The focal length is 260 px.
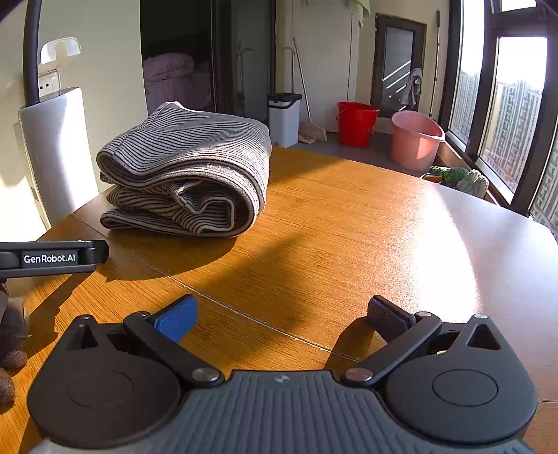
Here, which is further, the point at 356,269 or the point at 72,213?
the point at 72,213

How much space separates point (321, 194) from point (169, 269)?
0.498ft

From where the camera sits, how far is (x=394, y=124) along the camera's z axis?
1601 mm

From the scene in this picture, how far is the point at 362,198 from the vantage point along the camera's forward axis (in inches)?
9.59

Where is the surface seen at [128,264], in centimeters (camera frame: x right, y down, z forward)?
(-11.5, 2.0, 16.9)

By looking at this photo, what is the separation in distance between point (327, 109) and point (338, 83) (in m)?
0.247

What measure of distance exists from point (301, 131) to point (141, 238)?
6.497 ft

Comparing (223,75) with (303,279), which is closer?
(303,279)

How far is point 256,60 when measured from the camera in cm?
176.4

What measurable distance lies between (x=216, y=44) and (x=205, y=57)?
80.5 cm

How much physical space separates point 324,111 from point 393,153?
0.713m

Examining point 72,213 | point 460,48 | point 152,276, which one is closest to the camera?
point 152,276

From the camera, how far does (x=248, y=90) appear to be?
1866 millimetres

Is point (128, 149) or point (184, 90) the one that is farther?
point (184, 90)

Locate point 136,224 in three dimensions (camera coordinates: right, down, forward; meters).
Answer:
(-0.119, -0.011, 0.186)

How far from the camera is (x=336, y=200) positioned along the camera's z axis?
0.782 ft

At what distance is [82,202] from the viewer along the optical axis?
27.8 centimetres

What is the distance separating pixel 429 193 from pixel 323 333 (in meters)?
0.222

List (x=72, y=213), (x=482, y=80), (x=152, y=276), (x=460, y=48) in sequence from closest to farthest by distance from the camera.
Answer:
(x=152, y=276), (x=72, y=213), (x=482, y=80), (x=460, y=48)

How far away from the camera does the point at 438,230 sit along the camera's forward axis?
211mm

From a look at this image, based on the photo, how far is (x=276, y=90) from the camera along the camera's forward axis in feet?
6.595

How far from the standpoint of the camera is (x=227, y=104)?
135.6 cm

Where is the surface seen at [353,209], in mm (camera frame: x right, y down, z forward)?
(62, -26, 228)
